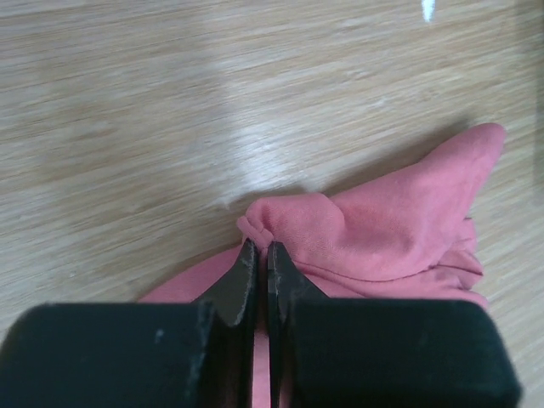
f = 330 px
[request] Looking at this photo, what's the depth of pixel (237,267)?
[reply] Around 10.6 cm
[request] Depth estimate for pixel (495,50), please.
[reply] Around 19.0 cm
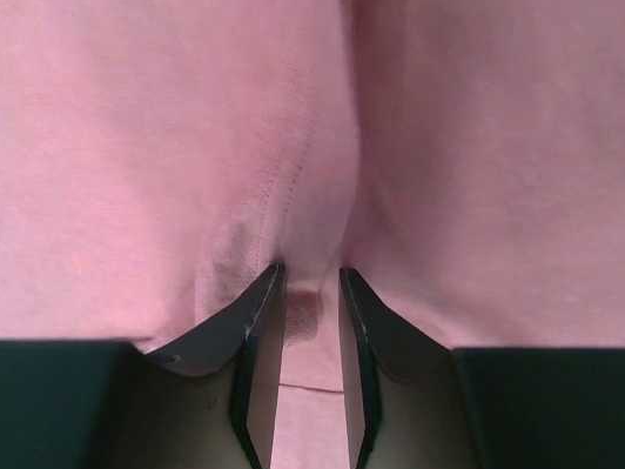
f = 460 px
[request] Looking at this photo, what's the depth of pixel (85,49)?
[reply] Around 14.8 cm
[request] Depth estimate for pixel (271,380), please.
[reply] Around 11.3 cm
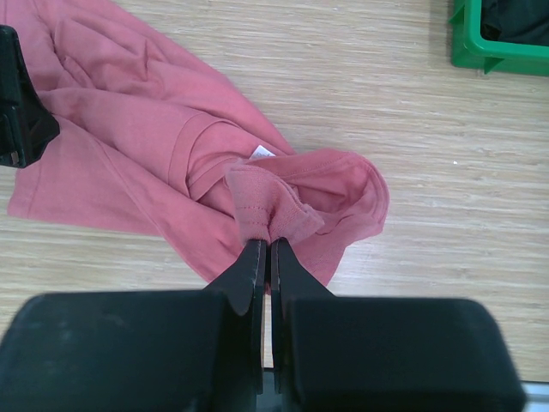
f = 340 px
[request] Looking at this photo, what's the depth of pixel (301,291)?
[reply] Around 8.6 cm
[request] Depth estimate for pixel (480,225), please.
[reply] Around 38.0 cm
